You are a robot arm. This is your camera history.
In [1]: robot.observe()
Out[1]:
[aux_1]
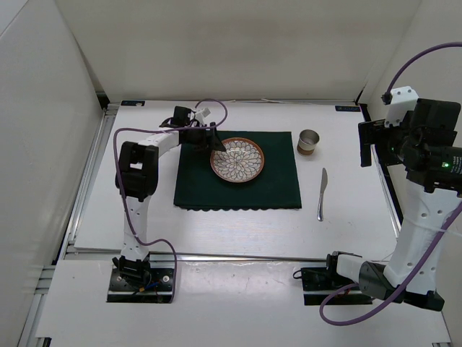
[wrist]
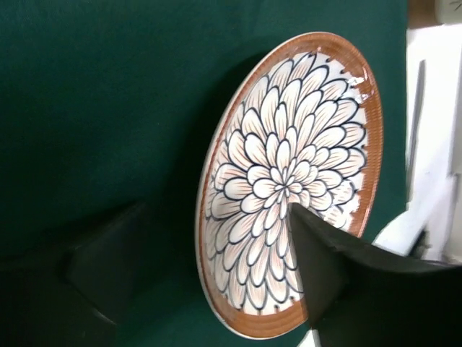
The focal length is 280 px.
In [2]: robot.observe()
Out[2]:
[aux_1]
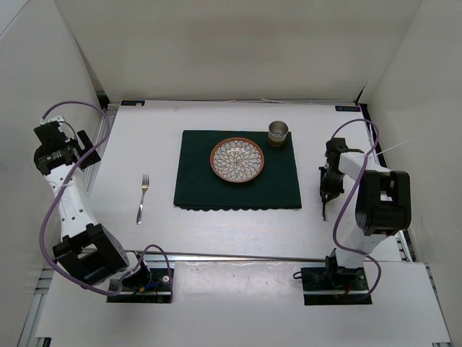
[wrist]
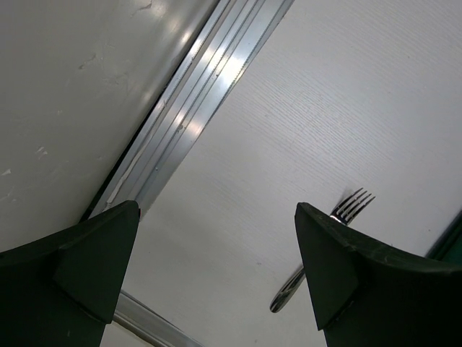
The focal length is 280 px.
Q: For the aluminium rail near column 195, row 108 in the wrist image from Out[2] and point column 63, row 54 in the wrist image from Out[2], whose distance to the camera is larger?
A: the aluminium rail near column 195, row 108 in the wrist image from Out[2]
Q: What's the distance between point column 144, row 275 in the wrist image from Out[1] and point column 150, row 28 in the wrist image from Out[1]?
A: roughly 12.9 cm
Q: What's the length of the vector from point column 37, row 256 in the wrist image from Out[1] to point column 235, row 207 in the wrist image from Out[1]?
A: roughly 12.4 cm
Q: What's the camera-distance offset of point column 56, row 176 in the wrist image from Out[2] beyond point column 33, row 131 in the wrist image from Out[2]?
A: roughly 6.7 cm
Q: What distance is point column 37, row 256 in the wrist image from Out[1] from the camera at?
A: roughly 7.7 cm
